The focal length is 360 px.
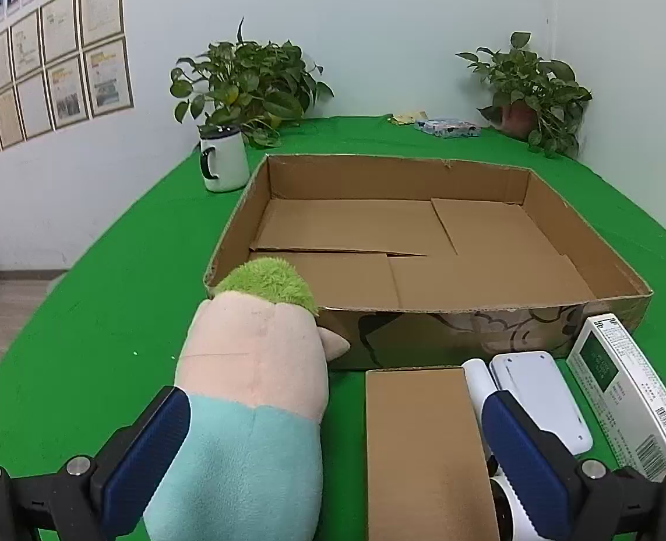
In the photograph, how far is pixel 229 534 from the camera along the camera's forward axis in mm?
113

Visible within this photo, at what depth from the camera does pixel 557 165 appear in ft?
2.811

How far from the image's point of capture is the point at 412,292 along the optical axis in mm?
377

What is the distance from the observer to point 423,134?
1004 millimetres

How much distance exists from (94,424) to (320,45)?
1251mm

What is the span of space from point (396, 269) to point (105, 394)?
1.118 ft

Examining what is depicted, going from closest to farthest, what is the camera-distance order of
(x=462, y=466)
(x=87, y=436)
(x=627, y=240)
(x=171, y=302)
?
(x=462, y=466)
(x=87, y=436)
(x=171, y=302)
(x=627, y=240)

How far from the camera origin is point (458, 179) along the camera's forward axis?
0.549 meters

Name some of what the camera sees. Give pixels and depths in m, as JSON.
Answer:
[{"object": "plush toy", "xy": [250, 407], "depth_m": 0.156}, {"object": "white mug", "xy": [224, 162], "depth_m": 0.599}, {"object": "blue packet", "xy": [448, 127], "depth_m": 0.992}, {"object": "small brown carton", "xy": [425, 494], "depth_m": 0.138}]

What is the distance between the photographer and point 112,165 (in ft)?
4.355

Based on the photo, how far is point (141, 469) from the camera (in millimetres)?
70

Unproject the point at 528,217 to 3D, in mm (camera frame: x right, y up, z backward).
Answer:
(327, 91, -533)

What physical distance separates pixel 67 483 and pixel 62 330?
389 mm

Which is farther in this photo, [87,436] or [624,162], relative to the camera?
[624,162]

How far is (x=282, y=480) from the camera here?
136mm

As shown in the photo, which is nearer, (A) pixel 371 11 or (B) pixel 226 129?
(B) pixel 226 129

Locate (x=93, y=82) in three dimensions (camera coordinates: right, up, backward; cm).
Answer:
(-101.4, 80.9, -111.1)

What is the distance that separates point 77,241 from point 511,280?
196.7 centimetres
